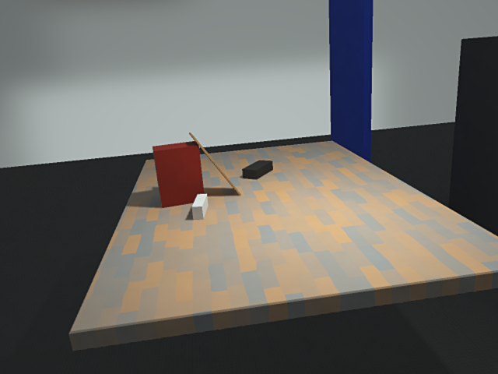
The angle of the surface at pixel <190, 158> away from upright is 0°.
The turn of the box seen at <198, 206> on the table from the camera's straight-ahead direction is 3°.
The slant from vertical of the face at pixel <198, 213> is 0°.
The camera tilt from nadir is 72°.
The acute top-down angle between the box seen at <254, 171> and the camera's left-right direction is 61°.
